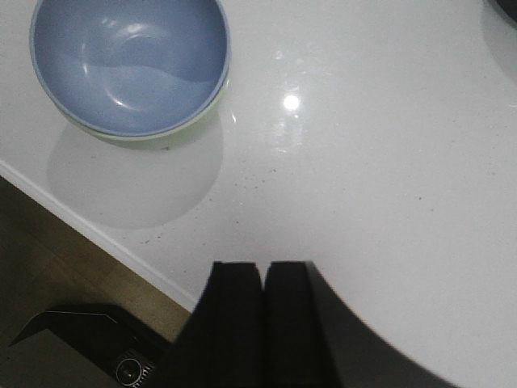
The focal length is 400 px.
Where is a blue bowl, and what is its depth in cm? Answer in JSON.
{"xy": [130, 68], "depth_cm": 33.9}
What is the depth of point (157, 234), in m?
0.306
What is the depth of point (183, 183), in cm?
32.2
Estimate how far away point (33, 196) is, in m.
0.315
